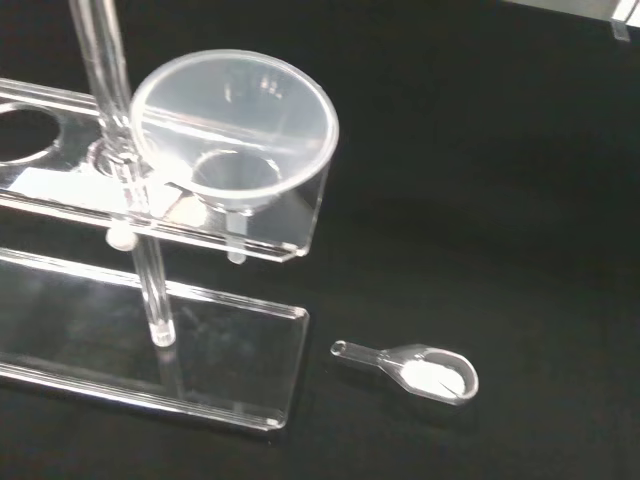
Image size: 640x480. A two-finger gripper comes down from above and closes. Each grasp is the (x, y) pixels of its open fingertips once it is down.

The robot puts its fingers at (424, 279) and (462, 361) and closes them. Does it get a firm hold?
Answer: No

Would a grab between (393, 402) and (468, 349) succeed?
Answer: No

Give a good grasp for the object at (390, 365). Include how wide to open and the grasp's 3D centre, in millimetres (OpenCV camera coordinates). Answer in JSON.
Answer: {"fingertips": [[409, 407], [451, 334]], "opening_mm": 73, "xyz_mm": [80, 95, 452]}

